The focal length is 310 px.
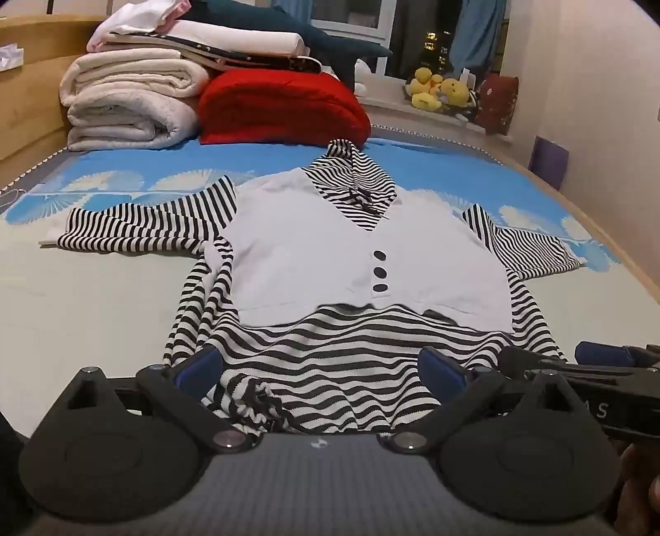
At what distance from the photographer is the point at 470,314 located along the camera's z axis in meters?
0.394

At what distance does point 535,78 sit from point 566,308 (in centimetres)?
155.1

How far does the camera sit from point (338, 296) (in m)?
0.382

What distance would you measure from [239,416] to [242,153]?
801 millimetres

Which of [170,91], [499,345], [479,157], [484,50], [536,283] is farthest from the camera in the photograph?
[484,50]

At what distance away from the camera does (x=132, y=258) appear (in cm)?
41.2

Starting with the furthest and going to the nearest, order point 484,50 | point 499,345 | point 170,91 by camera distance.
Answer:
point 484,50 → point 170,91 → point 499,345

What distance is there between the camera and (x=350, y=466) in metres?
0.052

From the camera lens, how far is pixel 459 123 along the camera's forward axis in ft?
4.543

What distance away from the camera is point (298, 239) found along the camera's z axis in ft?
1.606

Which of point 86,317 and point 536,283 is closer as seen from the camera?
point 86,317

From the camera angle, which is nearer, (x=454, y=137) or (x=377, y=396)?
(x=377, y=396)

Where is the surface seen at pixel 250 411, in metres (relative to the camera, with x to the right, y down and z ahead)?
(-0.063, 0.115, 0.238)

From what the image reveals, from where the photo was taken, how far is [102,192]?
581 mm

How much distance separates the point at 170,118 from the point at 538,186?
4.753 feet

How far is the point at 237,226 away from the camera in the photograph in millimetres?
481

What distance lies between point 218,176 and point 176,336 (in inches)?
20.92

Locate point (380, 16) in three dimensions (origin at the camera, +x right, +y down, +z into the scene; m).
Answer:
(0.417, -1.926, 1.641)

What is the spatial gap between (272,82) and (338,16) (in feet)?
5.229

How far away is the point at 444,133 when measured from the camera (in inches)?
55.82

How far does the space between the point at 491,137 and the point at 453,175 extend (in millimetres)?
792

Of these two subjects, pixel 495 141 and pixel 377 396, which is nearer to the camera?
pixel 377 396

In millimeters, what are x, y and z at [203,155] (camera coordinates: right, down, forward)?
(-360, -361, 818)
